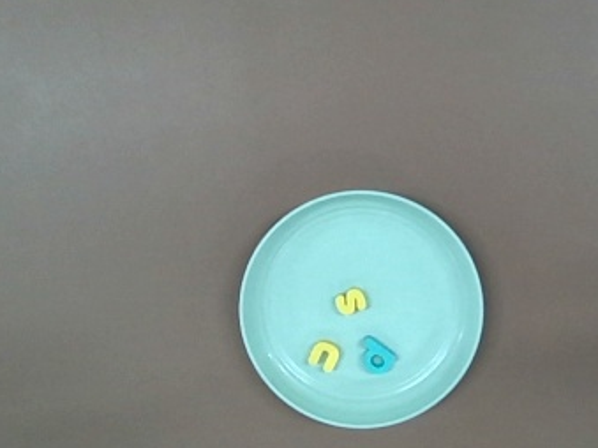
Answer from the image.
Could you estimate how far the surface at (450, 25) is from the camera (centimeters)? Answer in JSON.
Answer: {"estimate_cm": 54.1}
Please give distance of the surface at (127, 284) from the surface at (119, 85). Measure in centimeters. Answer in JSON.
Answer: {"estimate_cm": 16.8}
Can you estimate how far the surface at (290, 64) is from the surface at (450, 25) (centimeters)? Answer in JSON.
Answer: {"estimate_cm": 13.3}
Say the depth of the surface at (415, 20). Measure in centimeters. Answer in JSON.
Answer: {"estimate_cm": 54.4}
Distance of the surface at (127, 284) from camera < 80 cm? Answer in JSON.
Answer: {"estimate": true}
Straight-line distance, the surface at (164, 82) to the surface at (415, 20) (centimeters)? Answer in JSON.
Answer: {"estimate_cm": 21.1}
